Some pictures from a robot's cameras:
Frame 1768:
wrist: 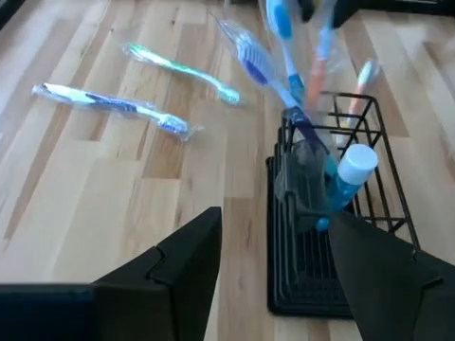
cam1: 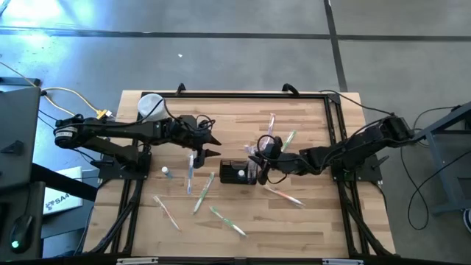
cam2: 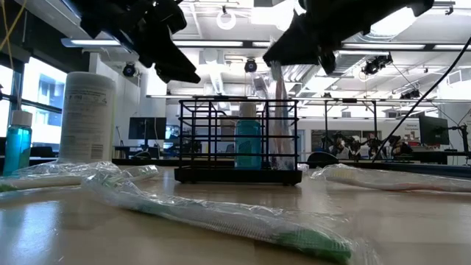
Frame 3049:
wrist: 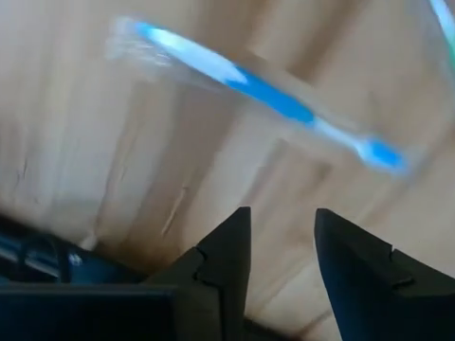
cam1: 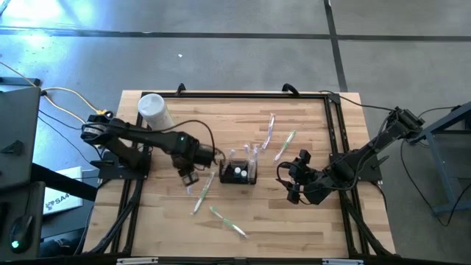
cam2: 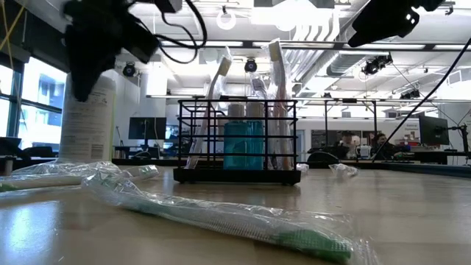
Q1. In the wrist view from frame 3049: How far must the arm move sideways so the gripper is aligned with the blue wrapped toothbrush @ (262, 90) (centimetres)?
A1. left 0.6cm

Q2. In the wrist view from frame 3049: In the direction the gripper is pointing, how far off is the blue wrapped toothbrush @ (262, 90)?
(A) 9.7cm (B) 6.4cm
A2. (A) 9.7cm

